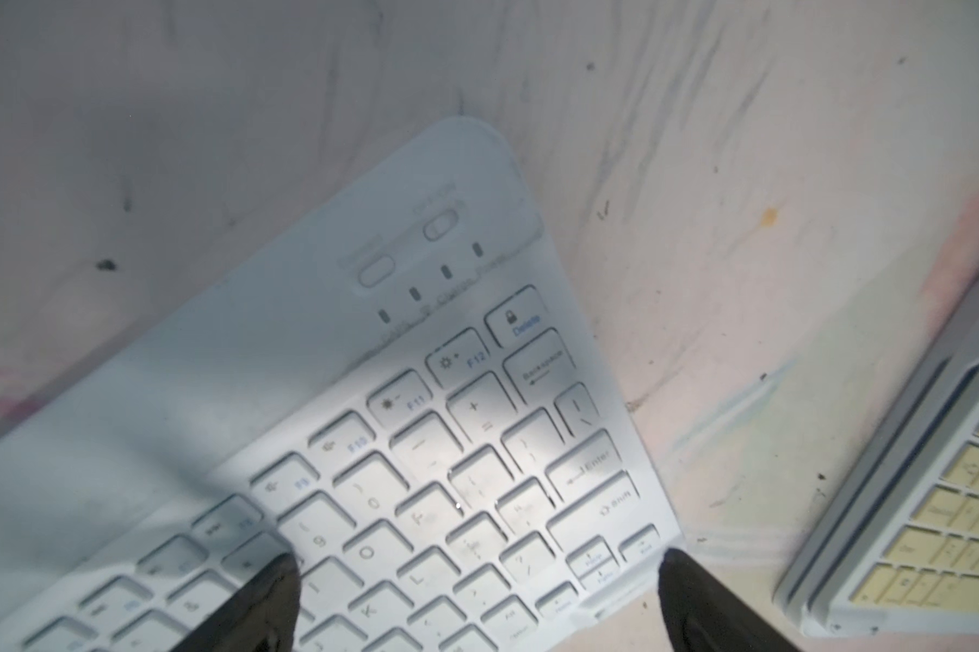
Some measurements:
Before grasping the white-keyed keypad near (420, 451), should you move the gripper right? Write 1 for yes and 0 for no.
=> 0
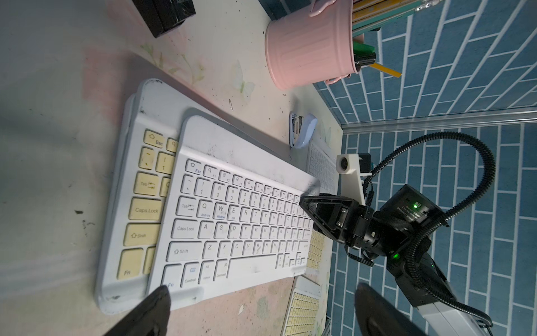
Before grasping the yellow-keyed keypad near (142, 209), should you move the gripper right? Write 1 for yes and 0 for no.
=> 0
